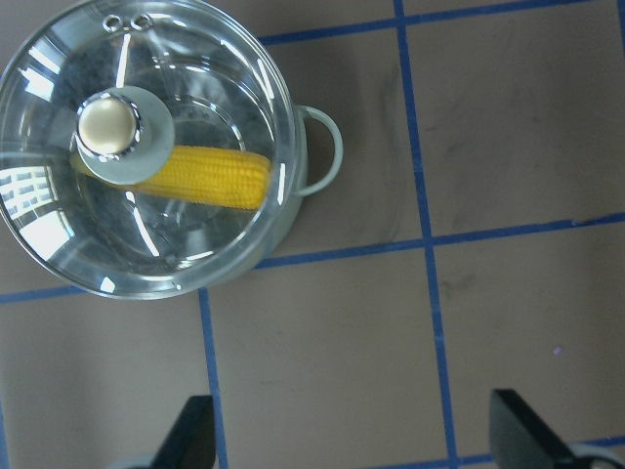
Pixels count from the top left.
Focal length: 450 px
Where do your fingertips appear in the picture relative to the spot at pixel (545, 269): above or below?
In the picture, the fingertips are below the spot at pixel (545, 269).
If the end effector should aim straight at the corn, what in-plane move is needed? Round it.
Shift it 11 cm to the left and 9 cm up.
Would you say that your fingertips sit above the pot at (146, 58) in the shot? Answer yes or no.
No.
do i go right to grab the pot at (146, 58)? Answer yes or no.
no
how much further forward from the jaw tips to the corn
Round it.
24 cm.
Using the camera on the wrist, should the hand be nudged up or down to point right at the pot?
Up from the camera's view.
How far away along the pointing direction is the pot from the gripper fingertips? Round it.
Still 27 cm.
